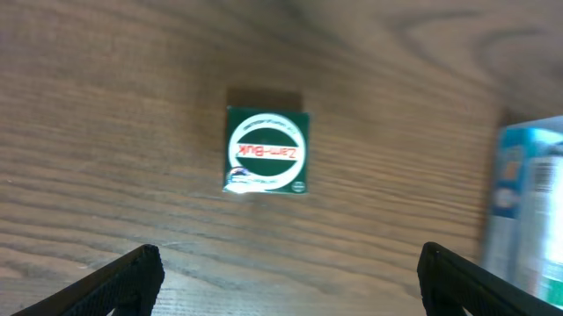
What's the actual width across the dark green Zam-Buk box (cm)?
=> 6.0
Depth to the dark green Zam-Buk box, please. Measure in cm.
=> 20.9
